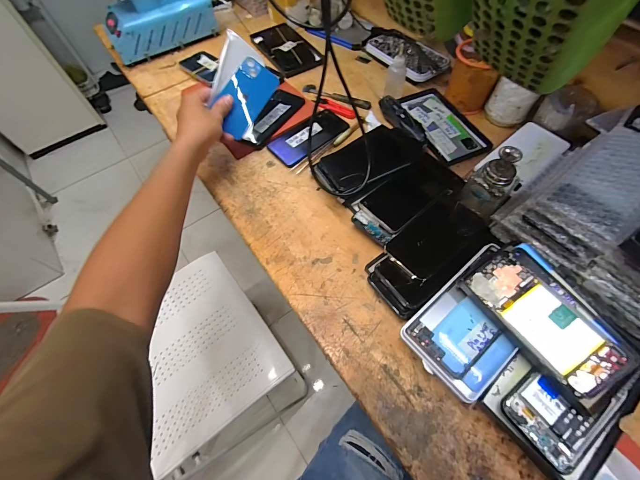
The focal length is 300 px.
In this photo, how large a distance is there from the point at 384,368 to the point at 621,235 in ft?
0.942

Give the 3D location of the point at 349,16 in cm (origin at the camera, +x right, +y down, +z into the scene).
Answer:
(6.9, -52.4, 70.1)

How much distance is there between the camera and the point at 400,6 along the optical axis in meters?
0.265

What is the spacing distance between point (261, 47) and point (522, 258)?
719 mm

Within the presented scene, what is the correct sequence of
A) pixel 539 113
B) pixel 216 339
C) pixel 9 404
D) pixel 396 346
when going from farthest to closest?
pixel 216 339 → pixel 539 113 → pixel 396 346 → pixel 9 404

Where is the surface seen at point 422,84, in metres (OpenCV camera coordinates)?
(0.209, -0.318, 0.610)

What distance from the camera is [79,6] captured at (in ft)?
4.727

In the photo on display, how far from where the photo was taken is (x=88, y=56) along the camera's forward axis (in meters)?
1.571

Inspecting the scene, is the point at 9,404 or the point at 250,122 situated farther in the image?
the point at 250,122

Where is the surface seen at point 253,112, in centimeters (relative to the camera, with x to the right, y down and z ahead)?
(-11.7, -22.3, 52.4)

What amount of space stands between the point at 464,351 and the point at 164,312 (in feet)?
2.105

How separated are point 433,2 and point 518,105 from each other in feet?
1.208

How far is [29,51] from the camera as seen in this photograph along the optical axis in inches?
47.27

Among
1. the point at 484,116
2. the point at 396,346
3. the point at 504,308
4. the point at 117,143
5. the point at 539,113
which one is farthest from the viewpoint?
the point at 117,143

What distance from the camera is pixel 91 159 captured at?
1566 millimetres

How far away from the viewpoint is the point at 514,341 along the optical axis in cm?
33.8

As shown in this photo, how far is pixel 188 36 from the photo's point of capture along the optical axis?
696 millimetres

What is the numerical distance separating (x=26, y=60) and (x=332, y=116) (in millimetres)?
1457

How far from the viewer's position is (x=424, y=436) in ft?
1.083

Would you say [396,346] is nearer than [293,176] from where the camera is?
Yes

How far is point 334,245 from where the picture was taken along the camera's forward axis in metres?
0.452

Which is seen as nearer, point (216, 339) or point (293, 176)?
point (293, 176)

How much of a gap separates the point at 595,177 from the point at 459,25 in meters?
0.246
